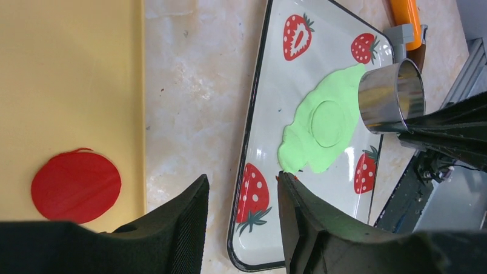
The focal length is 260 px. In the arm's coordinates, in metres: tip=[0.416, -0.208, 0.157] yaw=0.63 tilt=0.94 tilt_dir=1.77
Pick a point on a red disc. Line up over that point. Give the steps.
Red disc: pixel (76, 186)
Where the gripper would land: (179, 158)
Error right in the image ≈ -0.089 m
Error up in the image ≈ -0.019 m
Image right, in the arm's axes = (cos(yaw), sin(yaw)) = (cos(0.63), sin(0.63)) = (0.808, 0.589)
Image up, in the arm's axes = (-sin(yaw), cos(yaw)) = (-0.589, 0.808)
Move = error right × image right + error up × image up = -0.089 × (0.808, 0.589) + (-0.019) × (-0.589, 0.808) = (-0.061, -0.068) m
Target = tip + move = (0.416, -0.208) + (-0.061, -0.068) = (0.355, -0.276) m
Length of the move = √((-0.061)² + (-0.068)²) = 0.091 m
Lined up before the move (within 0.02 m)? 0.091 ≥ 0.02, so no
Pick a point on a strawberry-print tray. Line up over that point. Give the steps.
Strawberry-print tray: pixel (318, 39)
Where the gripper would land: (179, 158)
Error right in the image ≈ 0.189 m
Error up in the image ≈ 0.153 m
Image right, in the arm's axes = (cos(yaw), sin(yaw)) = (cos(0.63), sin(0.63)) = (0.808, 0.589)
Image up, in the arm's axes = (-sin(yaw), cos(yaw)) = (-0.589, 0.808)
Move = error right × image right + error up × image up = 0.189 × (0.808, 0.589) + 0.153 × (-0.589, 0.808) = (0.063, 0.235) m
Target = tip + move = (0.416, -0.208) + (0.063, 0.235) = (0.479, 0.027) m
Length of the move = √(0.063² + 0.235²) = 0.243 m
Lined up before the move (within 0.02 m)? 0.243 ≥ 0.02, so no
